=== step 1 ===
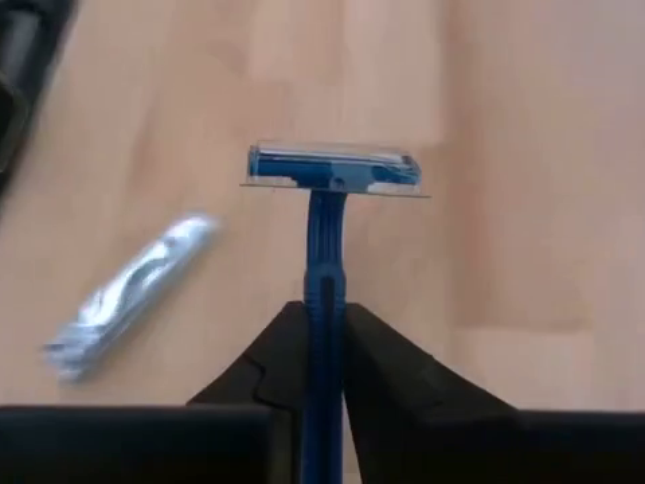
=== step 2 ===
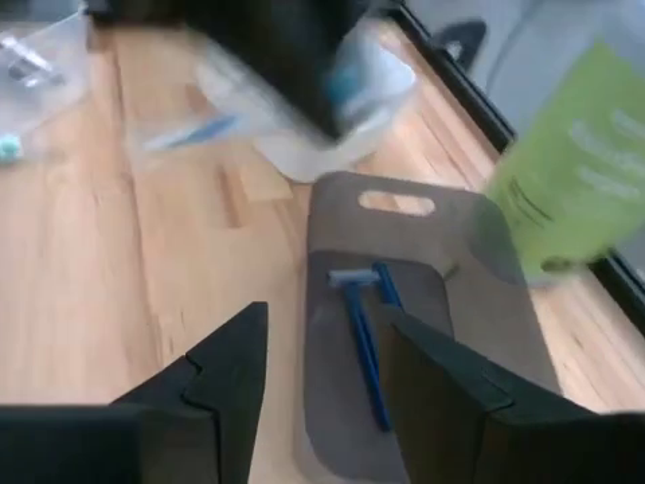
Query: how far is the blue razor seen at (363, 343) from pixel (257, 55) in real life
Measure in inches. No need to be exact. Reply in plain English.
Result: Approximately 9 in.
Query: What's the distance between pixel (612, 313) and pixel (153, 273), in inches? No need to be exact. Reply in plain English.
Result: About 15 in apart.
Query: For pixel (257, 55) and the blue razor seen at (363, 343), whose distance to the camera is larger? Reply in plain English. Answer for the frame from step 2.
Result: My answer is the blue razor seen at (363, 343).
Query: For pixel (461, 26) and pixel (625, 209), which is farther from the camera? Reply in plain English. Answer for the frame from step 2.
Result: Pixel (461, 26) is the more distant one.
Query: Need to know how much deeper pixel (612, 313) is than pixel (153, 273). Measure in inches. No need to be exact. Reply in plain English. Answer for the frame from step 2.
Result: The gap is 3 in.
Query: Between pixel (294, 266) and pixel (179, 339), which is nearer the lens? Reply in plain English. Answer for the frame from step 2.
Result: I'd say pixel (179, 339).
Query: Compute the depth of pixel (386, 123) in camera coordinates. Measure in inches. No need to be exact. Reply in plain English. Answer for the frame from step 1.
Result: 8 in, roughly.
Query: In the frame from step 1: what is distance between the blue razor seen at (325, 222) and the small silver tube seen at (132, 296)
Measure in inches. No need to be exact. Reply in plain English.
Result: 4 in or so.
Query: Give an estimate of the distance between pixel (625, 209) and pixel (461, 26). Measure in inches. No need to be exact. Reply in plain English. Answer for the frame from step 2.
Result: I get 15 in.
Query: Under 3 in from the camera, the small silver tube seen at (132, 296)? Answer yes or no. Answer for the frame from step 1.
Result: no
